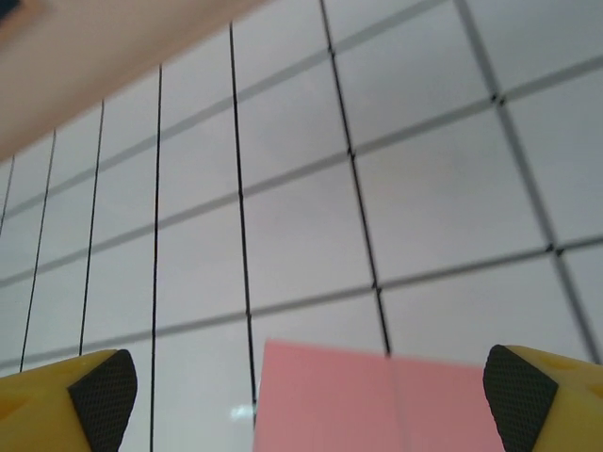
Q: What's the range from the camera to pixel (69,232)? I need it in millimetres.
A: ~422 millimetres.
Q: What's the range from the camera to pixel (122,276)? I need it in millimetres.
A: ~358 millimetres.
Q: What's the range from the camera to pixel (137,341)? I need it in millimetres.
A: ~325 millimetres.
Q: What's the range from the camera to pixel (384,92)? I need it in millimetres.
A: ~273 millimetres.
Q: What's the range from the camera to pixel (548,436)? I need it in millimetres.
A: ~70 millimetres.
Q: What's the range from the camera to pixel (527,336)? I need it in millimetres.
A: ~193 millimetres.
